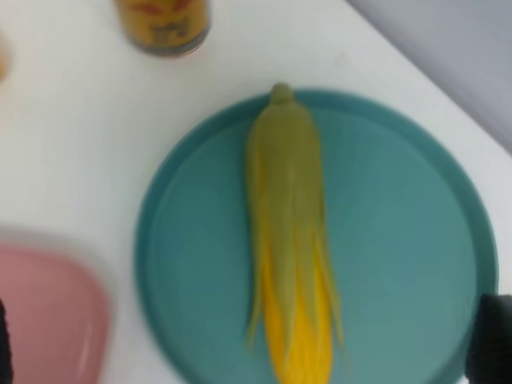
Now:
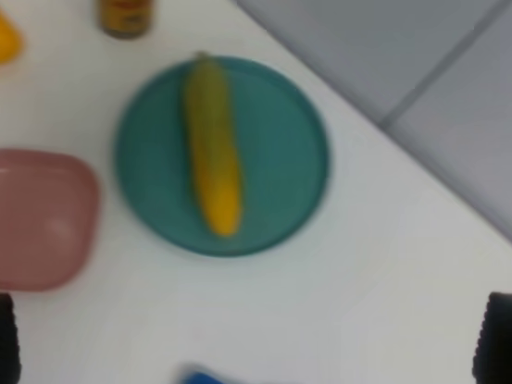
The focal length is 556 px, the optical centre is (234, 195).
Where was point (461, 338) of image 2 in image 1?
out of view
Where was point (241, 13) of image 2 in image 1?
[351, 10]
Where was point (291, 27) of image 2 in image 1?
[436, 36]
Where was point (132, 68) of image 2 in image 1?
[171, 104]
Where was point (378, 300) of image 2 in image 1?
out of view
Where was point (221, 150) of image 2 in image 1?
[299, 274]
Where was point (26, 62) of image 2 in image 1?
[10, 95]
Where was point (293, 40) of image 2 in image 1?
[437, 56]
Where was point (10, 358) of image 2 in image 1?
on the gripper
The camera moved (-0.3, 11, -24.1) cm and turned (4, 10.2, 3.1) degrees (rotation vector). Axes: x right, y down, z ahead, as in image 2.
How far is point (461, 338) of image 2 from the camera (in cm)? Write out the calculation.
Same point in image 1: out of view, so can't triangulate
Depth by eye ≈ 57.1 cm
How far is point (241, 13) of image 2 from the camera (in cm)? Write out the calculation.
Same point in image 1: (351, 10)
Lens distortion: small
Without the rotation = (351, 10) rotated by (-4, -10.2, -3.1) degrees = (240, 52)
Parallax in y = 52 − 13 = 39 px
Pixels from centre = 52 − 195 = -143 px
Depth = (focal length × move down − pixels from centre × move ahead) ÷ parallax = (556 × 11 − (-143) × (-24.1)) ÷ 39 = (6116 − 3446.3) ÷ 39 = 2669.7 ÷ 39 = 68.5 cm
